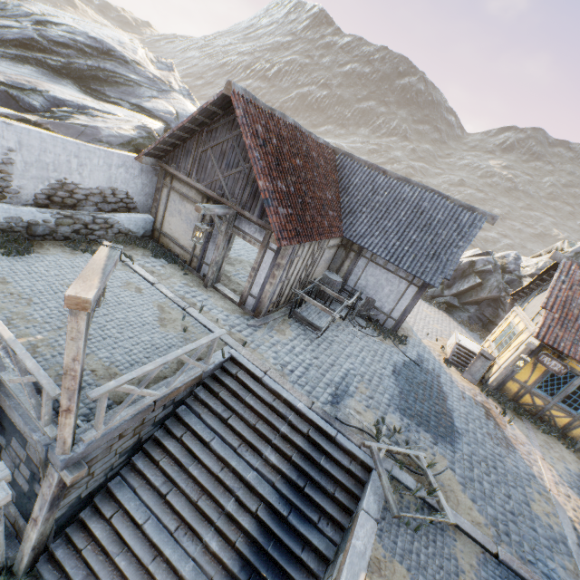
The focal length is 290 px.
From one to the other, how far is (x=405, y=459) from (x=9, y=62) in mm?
25041

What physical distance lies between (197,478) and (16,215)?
8.51 m

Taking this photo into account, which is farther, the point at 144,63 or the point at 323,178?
the point at 144,63

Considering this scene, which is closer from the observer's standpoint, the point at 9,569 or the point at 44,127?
the point at 9,569

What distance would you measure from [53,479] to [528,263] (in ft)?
79.9

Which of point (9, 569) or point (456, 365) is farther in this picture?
point (456, 365)

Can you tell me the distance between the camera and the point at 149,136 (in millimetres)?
13820

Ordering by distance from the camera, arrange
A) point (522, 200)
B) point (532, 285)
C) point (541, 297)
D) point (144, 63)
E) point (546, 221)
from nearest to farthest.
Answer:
point (541, 297)
point (532, 285)
point (144, 63)
point (546, 221)
point (522, 200)

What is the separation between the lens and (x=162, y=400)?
19.6 ft

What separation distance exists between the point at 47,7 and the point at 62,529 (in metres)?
31.6

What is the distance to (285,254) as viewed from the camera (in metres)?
8.77

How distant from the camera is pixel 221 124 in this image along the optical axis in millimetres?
8531

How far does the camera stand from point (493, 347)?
1373 centimetres

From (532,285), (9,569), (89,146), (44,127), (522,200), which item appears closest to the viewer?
(9,569)

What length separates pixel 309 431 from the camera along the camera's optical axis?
6.90 m

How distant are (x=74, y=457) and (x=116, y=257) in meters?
3.26

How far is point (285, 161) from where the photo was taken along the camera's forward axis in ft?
30.0

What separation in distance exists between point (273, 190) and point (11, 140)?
22.6 feet

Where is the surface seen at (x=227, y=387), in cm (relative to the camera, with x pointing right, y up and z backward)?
(-162, -251, -746)

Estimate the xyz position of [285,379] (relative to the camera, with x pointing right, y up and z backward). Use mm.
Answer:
(-135, -2420, -7863)

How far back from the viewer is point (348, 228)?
40.8 feet

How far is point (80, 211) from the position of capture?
9414 mm

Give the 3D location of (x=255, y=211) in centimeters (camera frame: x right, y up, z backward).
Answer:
(-103, 233, -860)
